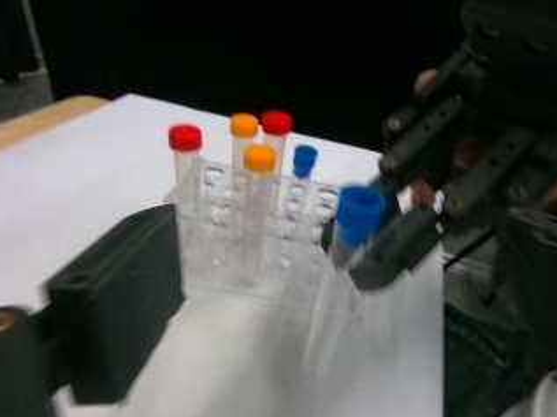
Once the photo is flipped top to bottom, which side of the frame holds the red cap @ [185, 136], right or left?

left

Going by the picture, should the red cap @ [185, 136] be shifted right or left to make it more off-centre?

left

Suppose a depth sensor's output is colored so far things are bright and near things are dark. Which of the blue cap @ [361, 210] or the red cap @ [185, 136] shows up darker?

the blue cap

